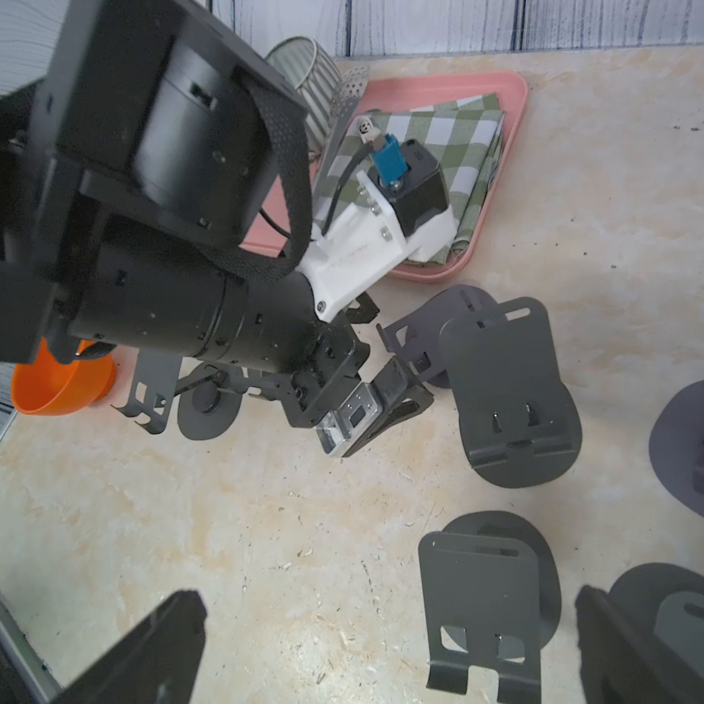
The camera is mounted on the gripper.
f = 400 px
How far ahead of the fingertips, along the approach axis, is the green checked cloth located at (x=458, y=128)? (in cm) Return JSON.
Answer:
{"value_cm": 37.6}
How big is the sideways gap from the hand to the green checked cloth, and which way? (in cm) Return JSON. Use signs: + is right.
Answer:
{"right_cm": 6.2}
